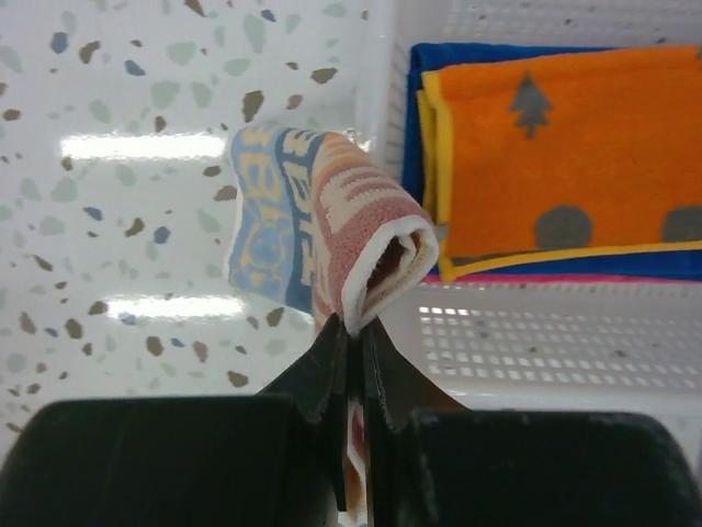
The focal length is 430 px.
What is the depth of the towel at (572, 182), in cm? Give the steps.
Real size ≈ 12.9 cm
Endpoints: (561, 55), (579, 255)
Size in pixels = √((579 − 561)² + (255 − 55)²) = 201 px
Depth = focal length × real size / size in pixels = 430 × 12.9 / 201 = 27.6 cm
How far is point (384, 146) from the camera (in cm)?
23.6
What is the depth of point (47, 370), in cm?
38.2
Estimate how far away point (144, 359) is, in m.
0.378
